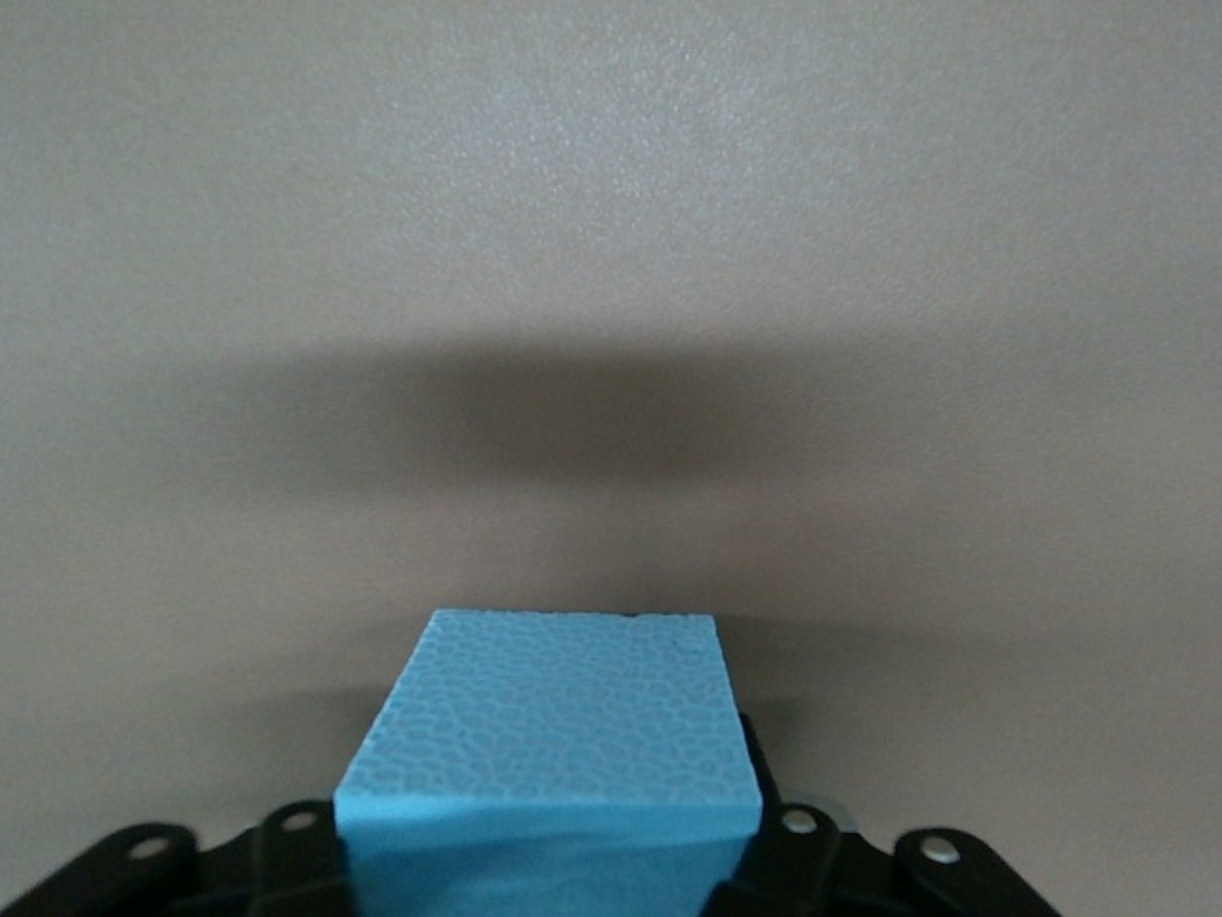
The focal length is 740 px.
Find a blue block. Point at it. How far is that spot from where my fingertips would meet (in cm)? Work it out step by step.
Where the fingertips would meet: pixel (570, 746), depth: about 16.4 cm
Blue block: pixel (554, 765), depth: about 11.3 cm
Forward = object depth - fingertip depth = 11.3 - 16.4 = -5.1 cm
Right of the fingertips: about 0.1 cm
Down from the fingertips: about -1.7 cm
Total distance = sqrt(forward^2 + right^2 + down^2) = sqrt((-5.1)^2 + 0.1^2 + (-1.7)^2) = 5.4 cm
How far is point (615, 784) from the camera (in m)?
0.11
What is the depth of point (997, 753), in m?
0.16
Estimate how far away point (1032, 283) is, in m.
0.14
